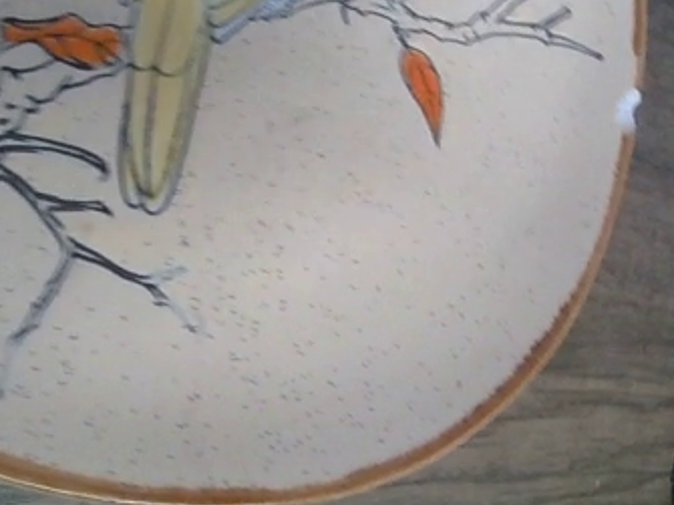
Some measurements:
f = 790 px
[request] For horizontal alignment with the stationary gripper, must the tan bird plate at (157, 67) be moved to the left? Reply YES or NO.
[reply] NO
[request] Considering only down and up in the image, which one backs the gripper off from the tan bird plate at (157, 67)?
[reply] down
